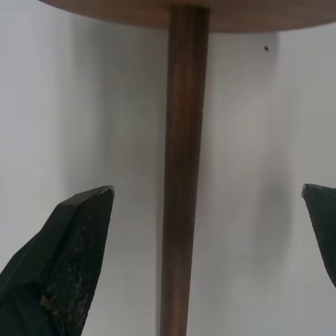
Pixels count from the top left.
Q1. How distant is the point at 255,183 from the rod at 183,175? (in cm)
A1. Approx. 5.8 centimetres.

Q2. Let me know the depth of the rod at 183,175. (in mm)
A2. Approx. 88 millimetres.

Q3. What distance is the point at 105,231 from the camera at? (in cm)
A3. Approx. 10.0 centimetres.

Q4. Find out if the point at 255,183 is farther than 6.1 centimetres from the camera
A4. Yes.

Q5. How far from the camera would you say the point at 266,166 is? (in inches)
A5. Approx. 5.1 inches.

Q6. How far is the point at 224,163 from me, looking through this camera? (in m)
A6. Approx. 0.132 metres.

